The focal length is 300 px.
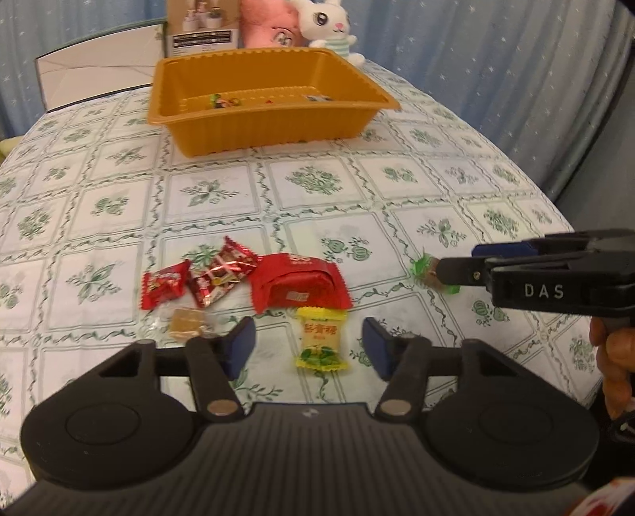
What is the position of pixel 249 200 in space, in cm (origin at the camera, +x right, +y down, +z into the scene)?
(-5.3, -4.5, 25.5)

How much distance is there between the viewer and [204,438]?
48mm

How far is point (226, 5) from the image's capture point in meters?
0.375

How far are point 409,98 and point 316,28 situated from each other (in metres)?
0.223

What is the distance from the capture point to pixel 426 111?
457 millimetres

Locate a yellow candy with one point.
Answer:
(320, 341)

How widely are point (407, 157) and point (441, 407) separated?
335mm

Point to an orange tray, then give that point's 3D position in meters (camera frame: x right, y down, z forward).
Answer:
(254, 118), at (-0.054, -0.129, 0.265)

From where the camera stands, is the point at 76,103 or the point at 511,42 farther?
the point at 511,42

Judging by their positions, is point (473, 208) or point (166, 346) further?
point (473, 208)

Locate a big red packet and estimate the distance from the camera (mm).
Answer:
(298, 285), 179 mm

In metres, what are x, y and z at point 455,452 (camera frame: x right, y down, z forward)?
(0.028, 0.039, 0.042)

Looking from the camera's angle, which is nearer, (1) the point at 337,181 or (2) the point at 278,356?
(2) the point at 278,356

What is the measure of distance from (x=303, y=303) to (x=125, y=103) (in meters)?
0.448

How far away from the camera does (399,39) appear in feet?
2.242

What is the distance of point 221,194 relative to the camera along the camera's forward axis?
0.840 feet

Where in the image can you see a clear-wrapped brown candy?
(186, 322)

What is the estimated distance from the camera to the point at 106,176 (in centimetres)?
25.7

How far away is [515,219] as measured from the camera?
0.295 meters

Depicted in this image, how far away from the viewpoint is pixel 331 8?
16.89 inches

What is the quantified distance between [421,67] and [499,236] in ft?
2.456
